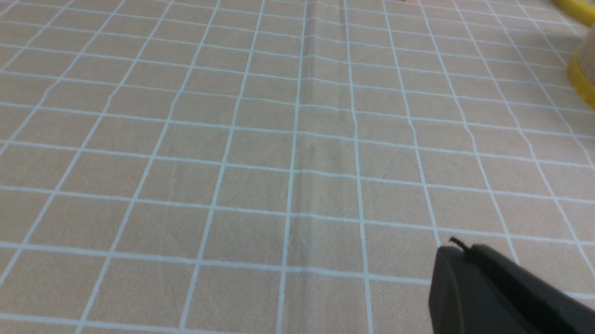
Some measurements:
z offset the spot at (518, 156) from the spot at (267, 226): 84 millimetres.
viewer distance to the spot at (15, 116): 304 millimetres.
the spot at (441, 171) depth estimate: 318 millimetres.
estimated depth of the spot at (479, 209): 294 millimetres.
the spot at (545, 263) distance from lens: 266 millimetres.
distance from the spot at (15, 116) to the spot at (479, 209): 338 millimetres.
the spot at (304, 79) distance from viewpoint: 389 millimetres.
